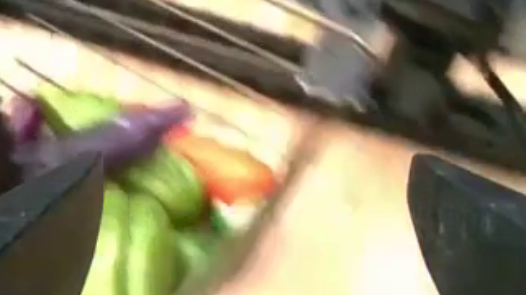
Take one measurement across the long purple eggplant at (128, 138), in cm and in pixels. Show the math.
Actual size ≈ 8.4 cm
Opposite edges: (34, 170), (188, 119)
Apparent size = √((188 - 34)² + (170 - 119)²) = 162 px
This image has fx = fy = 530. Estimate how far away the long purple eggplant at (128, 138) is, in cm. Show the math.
Distance from the camera = focal length · actual size / apparent size = 530 · 8.4 / 162 = 27.5 cm
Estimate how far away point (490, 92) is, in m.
0.44
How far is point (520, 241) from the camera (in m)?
0.07
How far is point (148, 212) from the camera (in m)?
0.26
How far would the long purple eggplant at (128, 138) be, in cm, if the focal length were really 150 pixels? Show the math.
Distance from the camera = focal length · actual size / apparent size = 150 · 8.4 / 162 = 7.8 cm
